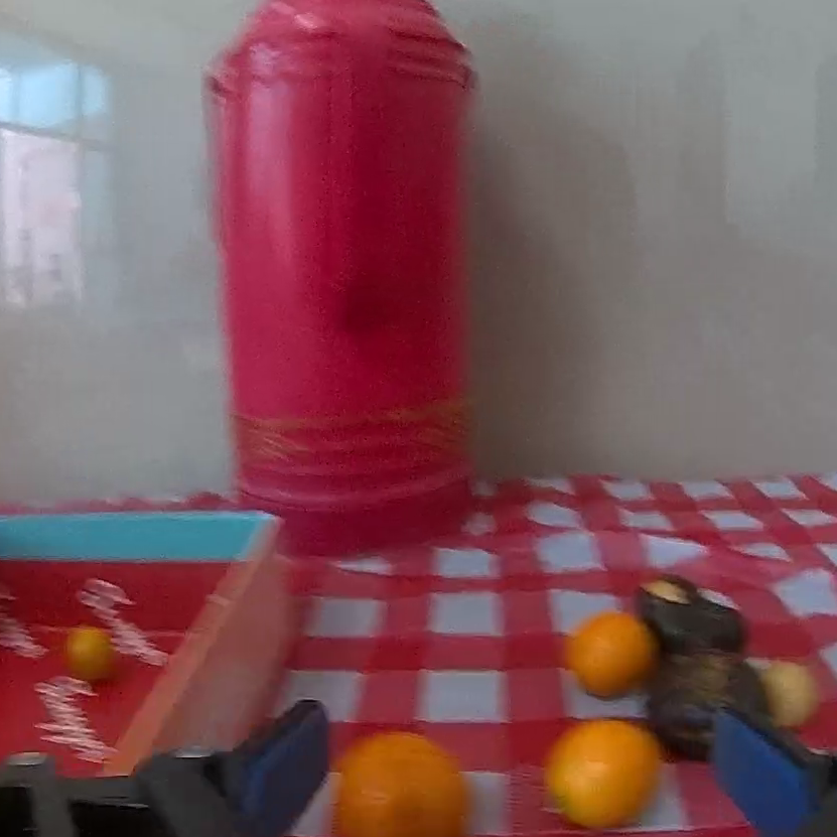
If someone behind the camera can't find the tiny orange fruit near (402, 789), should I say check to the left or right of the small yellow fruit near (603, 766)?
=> Left.
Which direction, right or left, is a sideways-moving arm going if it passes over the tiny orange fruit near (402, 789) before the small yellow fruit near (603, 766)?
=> Right.
